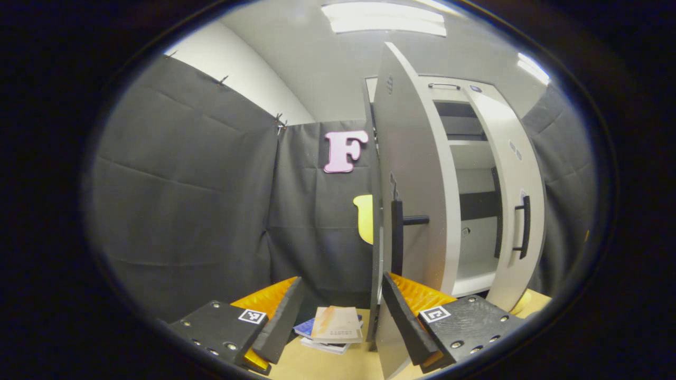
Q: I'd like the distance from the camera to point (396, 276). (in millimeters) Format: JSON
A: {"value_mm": 128}
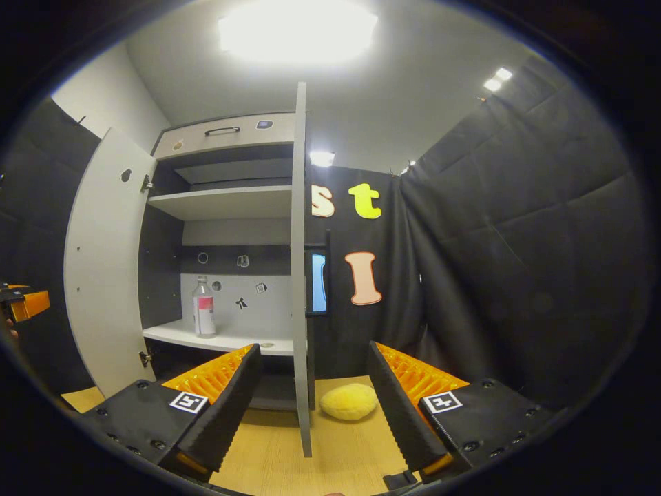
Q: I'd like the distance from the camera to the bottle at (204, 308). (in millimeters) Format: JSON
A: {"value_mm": 507}
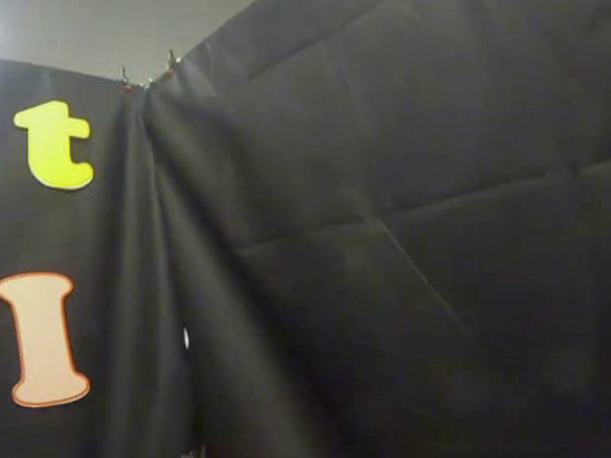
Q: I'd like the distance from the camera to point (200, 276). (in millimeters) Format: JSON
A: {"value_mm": 1051}
